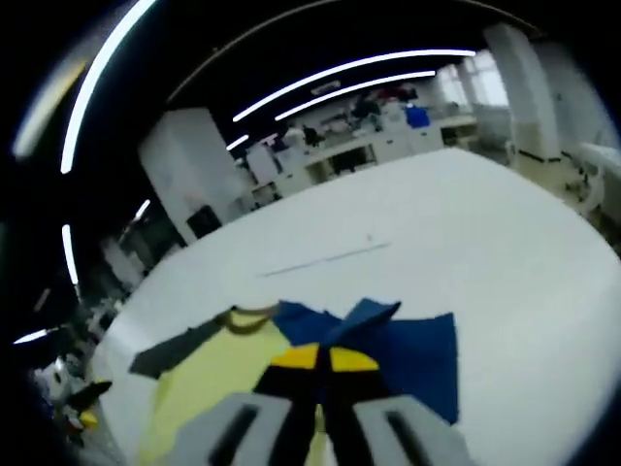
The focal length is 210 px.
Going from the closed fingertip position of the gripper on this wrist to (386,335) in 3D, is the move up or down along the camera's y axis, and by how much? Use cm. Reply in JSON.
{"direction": "down", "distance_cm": 3.7}

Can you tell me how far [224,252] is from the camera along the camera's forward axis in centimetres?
72.8

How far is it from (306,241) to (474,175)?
524 millimetres

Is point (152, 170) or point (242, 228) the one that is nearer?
point (242, 228)

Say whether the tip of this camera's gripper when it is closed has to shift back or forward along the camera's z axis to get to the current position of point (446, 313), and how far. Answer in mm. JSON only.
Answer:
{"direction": "forward", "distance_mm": 68}

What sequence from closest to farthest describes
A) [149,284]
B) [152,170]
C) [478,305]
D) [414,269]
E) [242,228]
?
[478,305]
[414,269]
[242,228]
[149,284]
[152,170]

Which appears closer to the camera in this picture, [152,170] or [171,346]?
[171,346]

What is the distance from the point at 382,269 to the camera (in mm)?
312

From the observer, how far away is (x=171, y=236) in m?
3.865

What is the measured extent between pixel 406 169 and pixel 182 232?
3.145 meters

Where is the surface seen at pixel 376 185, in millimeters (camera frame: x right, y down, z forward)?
(192, -222, 641)

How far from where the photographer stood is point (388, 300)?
25.7cm

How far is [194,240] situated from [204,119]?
1.965 m

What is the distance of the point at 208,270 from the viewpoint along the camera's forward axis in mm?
661

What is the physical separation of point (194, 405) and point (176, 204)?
3059 mm

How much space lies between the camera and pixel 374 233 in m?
0.405

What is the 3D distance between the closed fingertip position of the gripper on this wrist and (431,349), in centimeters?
11.1

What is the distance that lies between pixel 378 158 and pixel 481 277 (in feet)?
6.829

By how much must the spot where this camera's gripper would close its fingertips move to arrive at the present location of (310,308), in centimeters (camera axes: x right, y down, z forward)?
(-2.6, 3.1, 17.8)

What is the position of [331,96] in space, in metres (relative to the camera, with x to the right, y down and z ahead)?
(0.347, -4.627, 4.772)

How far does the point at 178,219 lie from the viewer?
2530 mm

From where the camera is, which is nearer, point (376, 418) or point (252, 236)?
point (376, 418)

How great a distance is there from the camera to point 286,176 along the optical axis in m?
2.194

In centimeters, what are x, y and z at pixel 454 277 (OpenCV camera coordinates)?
(18.4, 3.4, 23.3)

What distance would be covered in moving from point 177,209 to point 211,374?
3034 millimetres

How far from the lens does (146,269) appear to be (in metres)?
3.958

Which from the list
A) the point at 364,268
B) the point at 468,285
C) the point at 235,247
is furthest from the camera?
the point at 235,247
